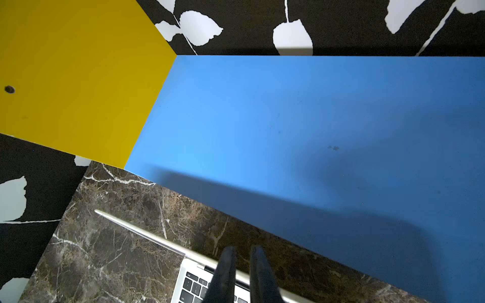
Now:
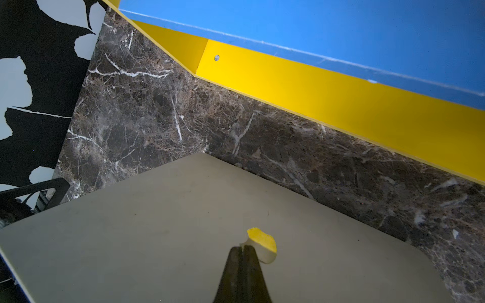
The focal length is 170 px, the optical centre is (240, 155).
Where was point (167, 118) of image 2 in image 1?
[154, 222]
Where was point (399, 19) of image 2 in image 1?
[290, 206]
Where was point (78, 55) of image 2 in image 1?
[76, 164]
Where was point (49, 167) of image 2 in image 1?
[23, 277]
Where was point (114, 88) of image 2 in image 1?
[106, 193]
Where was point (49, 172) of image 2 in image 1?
[23, 283]
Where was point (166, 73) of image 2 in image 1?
[154, 183]
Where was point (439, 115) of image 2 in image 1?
hidden
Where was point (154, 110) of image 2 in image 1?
[143, 214]
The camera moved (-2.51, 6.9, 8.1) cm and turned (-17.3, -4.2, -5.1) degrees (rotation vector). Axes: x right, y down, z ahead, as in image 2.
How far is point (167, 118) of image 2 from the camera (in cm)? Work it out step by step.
Match in image 1: (154, 222)
Lens distortion: small, but non-square pixels can throw off triangulation
Estimated depth ≈ 33.2 cm
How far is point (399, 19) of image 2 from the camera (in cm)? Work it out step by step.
Match in image 1: (290, 206)
Lens distortion: small, but non-square pixels can throw off triangulation
Estimated depth ≈ 9.2 cm
